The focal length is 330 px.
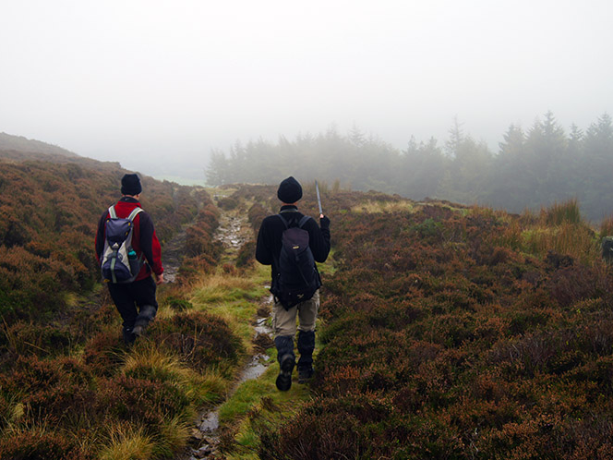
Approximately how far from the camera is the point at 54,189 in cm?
1426

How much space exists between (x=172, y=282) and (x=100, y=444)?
6.31 m

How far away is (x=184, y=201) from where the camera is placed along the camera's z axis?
78.2 ft

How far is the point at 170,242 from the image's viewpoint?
13652mm

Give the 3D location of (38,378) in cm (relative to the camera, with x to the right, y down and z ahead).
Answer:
(-305, 168, 371)

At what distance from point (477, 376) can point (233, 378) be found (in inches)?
126

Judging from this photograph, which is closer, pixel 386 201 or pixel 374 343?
pixel 374 343

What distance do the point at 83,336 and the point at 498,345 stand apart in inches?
241

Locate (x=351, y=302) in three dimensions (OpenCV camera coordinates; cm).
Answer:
(89, 145, 659)

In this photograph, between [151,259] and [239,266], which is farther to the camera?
[239,266]

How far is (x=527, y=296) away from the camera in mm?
5953

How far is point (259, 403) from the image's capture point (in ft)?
13.1

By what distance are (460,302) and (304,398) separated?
11.7 feet

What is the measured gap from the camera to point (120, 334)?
16.7ft

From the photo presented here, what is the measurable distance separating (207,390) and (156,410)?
2.76ft

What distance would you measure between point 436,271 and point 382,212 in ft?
22.4

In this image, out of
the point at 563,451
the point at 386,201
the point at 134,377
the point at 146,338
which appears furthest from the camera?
the point at 386,201

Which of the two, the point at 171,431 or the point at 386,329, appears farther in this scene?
the point at 386,329

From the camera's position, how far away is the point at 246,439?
3.26 m

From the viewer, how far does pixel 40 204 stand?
1130 centimetres

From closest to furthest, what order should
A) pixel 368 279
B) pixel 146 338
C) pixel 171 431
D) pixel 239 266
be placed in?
pixel 171 431
pixel 146 338
pixel 368 279
pixel 239 266

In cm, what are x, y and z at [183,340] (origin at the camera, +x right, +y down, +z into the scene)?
(-185, 165, 491)

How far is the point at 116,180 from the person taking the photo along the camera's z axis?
22256mm
